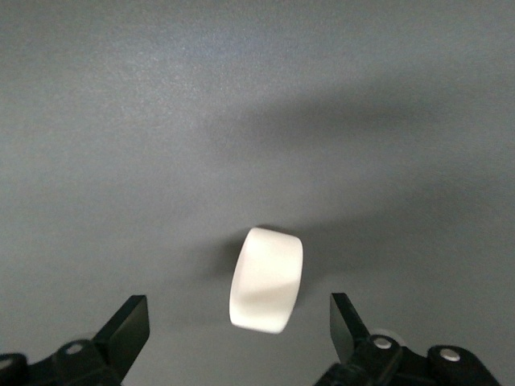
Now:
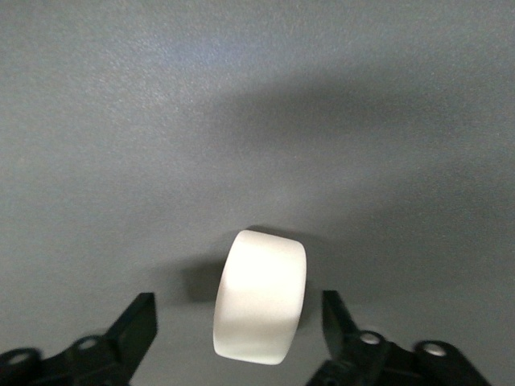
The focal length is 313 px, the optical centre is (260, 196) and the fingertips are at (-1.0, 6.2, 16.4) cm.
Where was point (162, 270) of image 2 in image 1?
[182, 256]
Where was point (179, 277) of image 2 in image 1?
[197, 261]
